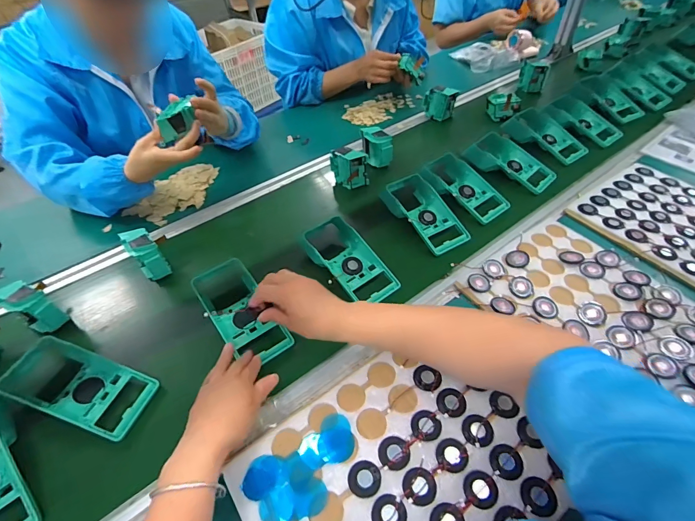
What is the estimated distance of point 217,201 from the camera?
785 mm

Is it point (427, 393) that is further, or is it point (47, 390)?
point (47, 390)

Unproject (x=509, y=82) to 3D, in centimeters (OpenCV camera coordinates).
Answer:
(53.7, -58.6, 116.7)

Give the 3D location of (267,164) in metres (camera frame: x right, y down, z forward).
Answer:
(-0.197, -0.239, 0.892)

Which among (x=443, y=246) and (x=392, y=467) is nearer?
(x=392, y=467)

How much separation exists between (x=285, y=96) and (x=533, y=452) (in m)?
1.07

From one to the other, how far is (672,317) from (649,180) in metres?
0.37

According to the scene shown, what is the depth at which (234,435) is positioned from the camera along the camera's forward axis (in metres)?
0.36

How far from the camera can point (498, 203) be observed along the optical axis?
70.8cm

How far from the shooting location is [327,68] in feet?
3.51

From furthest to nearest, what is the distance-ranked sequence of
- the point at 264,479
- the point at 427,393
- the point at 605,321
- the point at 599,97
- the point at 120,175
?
the point at 599,97 > the point at 120,175 > the point at 605,321 > the point at 427,393 > the point at 264,479

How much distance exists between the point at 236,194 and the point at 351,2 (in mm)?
661

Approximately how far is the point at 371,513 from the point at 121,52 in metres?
0.90

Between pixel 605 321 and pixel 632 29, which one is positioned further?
pixel 632 29

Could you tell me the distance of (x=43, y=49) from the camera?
0.69 meters

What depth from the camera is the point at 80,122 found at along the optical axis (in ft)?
2.50

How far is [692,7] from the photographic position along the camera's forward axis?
1.37 meters

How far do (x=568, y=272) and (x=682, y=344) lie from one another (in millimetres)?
165

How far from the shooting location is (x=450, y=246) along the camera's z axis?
0.63 metres

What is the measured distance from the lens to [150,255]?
1.929 ft

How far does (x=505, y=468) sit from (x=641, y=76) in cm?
119.7

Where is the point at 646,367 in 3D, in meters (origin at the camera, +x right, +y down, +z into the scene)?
(0.383, 0.137, 0.439)

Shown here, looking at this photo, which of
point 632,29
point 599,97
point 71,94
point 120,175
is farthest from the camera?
point 632,29
